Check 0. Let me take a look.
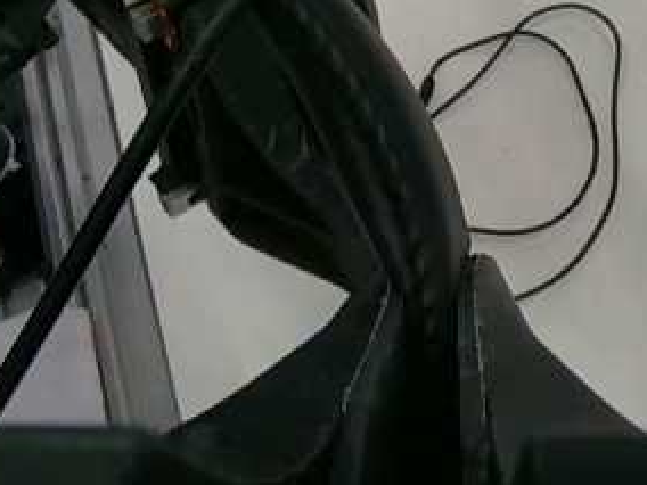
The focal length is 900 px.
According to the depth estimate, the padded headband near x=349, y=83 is 12 cm from the camera.
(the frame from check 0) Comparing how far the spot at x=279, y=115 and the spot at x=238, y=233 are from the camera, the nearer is the spot at x=279, y=115.
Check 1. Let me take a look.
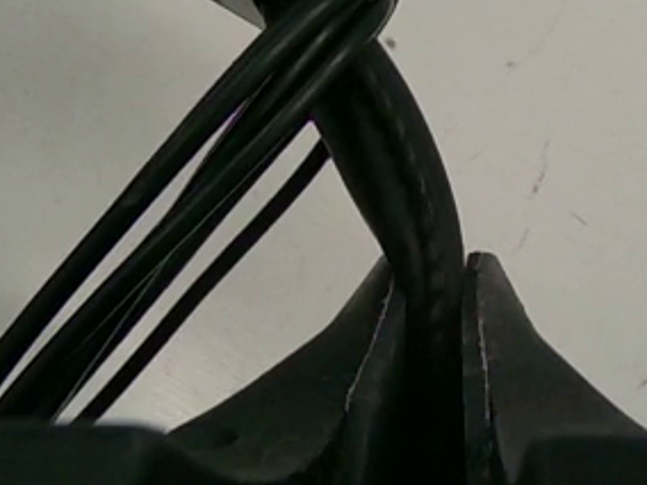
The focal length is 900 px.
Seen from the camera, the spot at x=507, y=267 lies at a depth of 47 cm.
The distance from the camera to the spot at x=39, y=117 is 42 cm.
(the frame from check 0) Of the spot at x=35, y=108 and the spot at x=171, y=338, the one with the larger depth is the spot at x=35, y=108.
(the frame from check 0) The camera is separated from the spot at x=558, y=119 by 57 cm.
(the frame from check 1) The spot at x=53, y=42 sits 43 cm from the camera.
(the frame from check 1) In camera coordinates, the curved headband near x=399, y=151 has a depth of 12 cm.
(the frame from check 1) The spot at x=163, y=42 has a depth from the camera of 44 cm.
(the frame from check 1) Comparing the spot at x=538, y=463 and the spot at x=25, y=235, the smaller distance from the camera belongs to the spot at x=538, y=463.
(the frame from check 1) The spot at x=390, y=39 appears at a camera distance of 48 cm.
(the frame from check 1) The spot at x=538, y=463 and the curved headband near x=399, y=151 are 8 cm apart.
